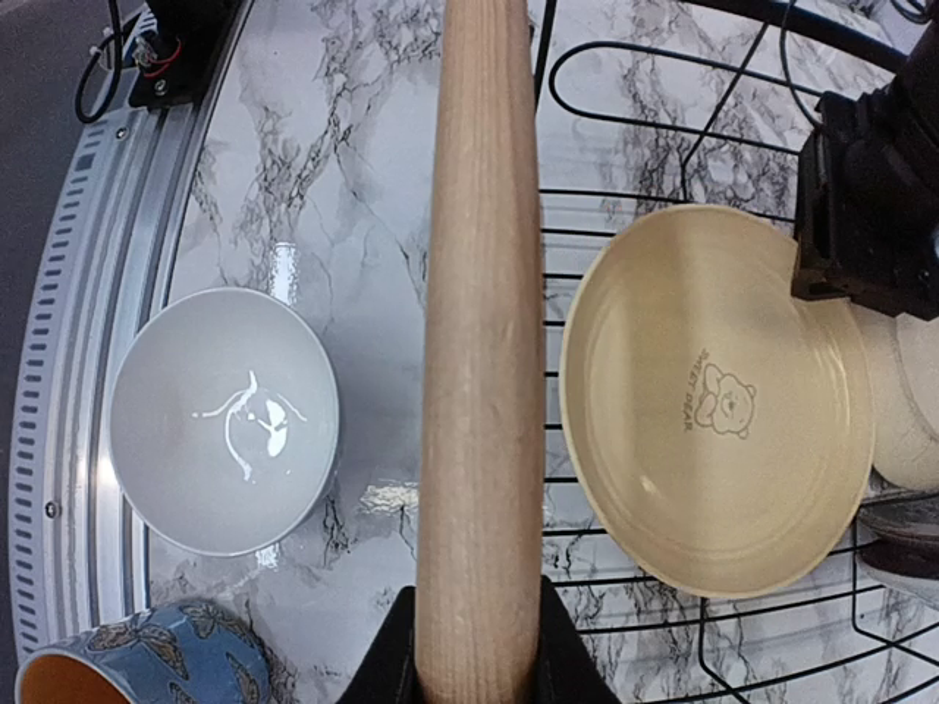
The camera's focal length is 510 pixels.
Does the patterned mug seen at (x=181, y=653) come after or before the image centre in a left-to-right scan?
Before
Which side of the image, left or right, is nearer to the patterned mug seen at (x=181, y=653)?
Left
